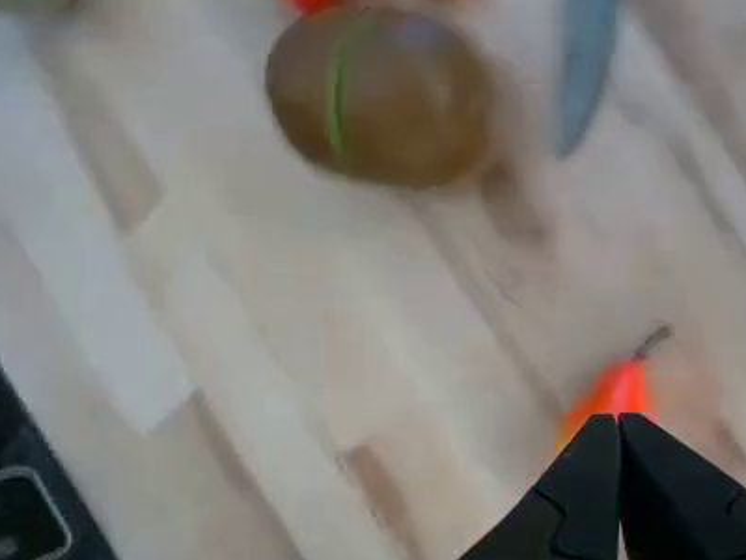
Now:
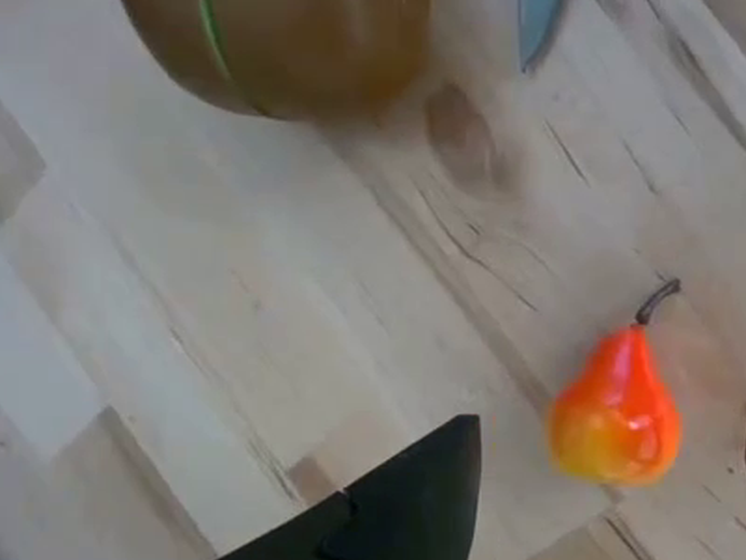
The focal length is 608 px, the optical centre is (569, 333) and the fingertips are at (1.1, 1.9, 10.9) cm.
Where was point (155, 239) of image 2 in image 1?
[250, 262]
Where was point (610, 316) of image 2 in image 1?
[615, 350]
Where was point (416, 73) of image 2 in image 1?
[477, 158]
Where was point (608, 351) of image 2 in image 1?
[612, 380]
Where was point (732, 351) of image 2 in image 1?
[706, 385]
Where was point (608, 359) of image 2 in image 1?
[612, 386]
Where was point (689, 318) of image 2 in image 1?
[676, 356]
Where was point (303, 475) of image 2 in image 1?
[359, 459]
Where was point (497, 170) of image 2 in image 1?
[535, 233]
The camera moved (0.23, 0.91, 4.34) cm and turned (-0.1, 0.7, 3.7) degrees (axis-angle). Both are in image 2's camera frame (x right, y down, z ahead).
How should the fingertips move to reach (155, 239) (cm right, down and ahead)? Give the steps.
Match in image 1: (250, 262)
Lens distortion: small
Corrected for the turn = (250, 262) rotated by (0.1, -0.7, -3.7) degrees = (236, 282)
Shift in x = 236 - 155 = 81 px
Pixels from centre = 236 - 569 = -333 px
Depth = (focal length × move right - pixels from centre × move ahead) / shift = (608 × 0.23 - (-333) × 4.34) / 81 = (139.84 - (-1445.22)) / 81 = 1585.06 / 81 = 19.6 cm
Right of the camera ≈ -13.5 cm
Down from the camera ≈ -3.0 cm
Offset = (right, down, depth) - fingertips = (-13.5, -3.0, 19.6) - (1.1, 1.9, 10.9) = (-14.6, -4.9, 8.7) cm
Between the fingers? no
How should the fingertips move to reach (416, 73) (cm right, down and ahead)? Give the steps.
Match in image 1: (477, 158)
Lens distortion: small
Corrected for the turn = (477, 158) rotated by (0.1, -0.7, -3.7) degrees = (458, 163)
Shift in y = 163 - 73 = 90 px
Pixels from centre = 163 - 333 = -170 px
Depth = (focal length × move down - pixels from centre × move ahead) / shift = (608 × 0.91 - (-170) × 4.34) / 90 = (553.28 - (-737.8)) / 90 = 1291.08 / 90 = 14.3 cm
Right of the camera = (x - centre x) × depth / focal length = (416 - 569) × 14.3 / 608 = -3.6 cm
Down from the camera = (y - centre y) × depth / focal length = (73 - 333) × 14.3 / 608 = -6.1 cm
Offset = (right, down, depth) - fingertips = (-3.6, -6.1, 14.3) - (1.1, 1.9, 10.9) = (-4.7, -8.0, 3.4) cm
Between the fingers? no
